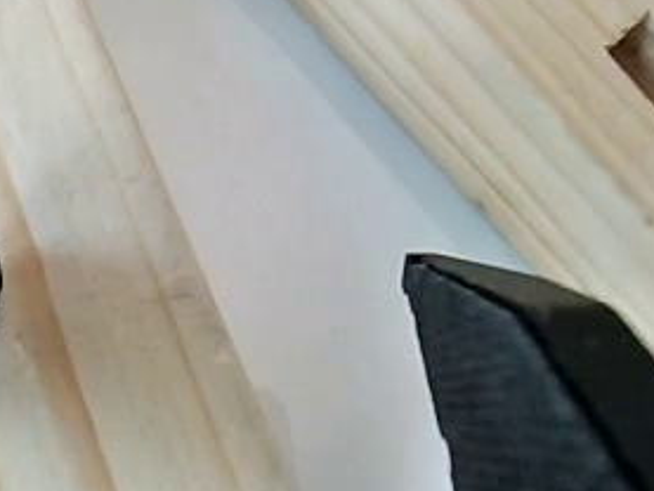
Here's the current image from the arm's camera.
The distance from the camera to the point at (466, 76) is 13.2 cm.
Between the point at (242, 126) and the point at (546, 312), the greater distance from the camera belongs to the point at (242, 126).
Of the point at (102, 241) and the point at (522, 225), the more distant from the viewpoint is the point at (522, 225).
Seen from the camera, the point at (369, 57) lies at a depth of 14.1 cm.
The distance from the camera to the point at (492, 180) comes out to 14.2 cm.
